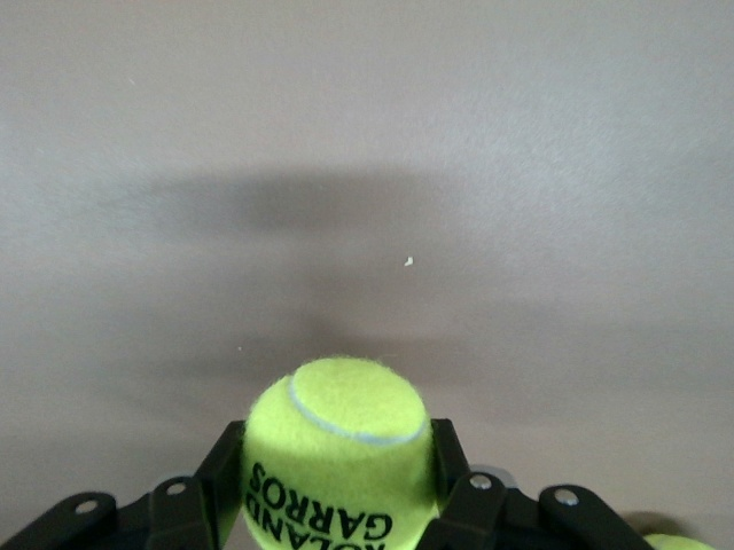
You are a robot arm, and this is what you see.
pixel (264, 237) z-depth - 0.24 metres
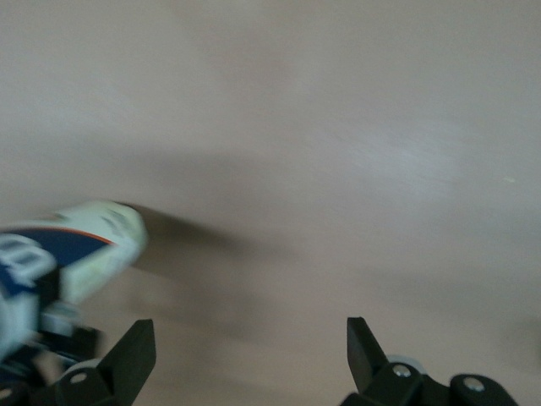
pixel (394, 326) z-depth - 0.38 metres
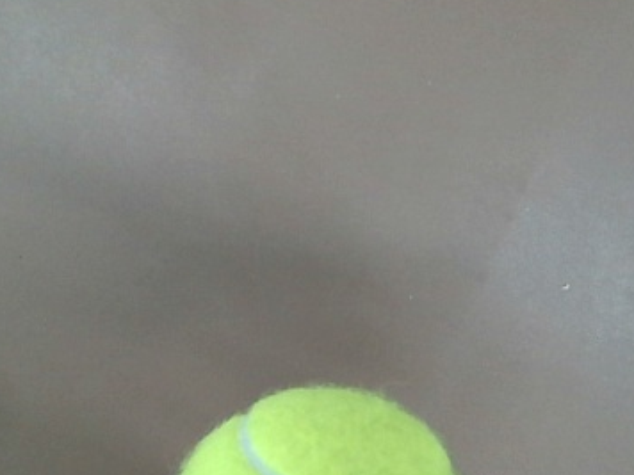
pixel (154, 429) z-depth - 0.53 metres
